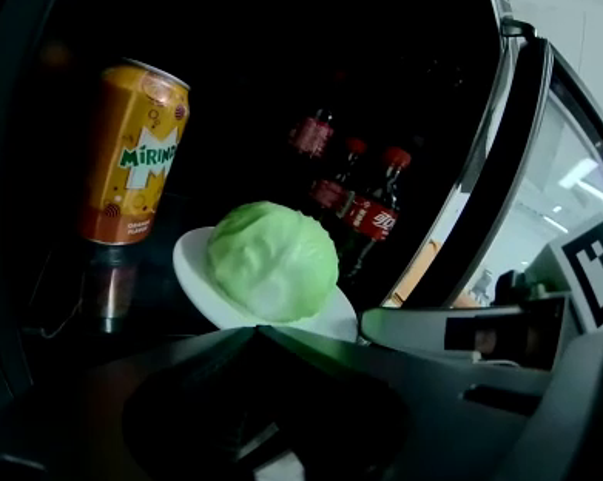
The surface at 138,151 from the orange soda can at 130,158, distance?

About 0.2 inches apart.

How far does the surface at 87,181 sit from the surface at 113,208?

Around 0.8 inches, point to point.

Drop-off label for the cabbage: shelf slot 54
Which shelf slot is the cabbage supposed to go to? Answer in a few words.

Shelf slot 54

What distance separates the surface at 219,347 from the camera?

Looks like 3.3 inches.

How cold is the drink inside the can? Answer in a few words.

Can't tell from a photo.

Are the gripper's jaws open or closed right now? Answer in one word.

Open

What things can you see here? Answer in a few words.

A Mirinda can, a cabbage on a white plate, red-capped bottles and a door.

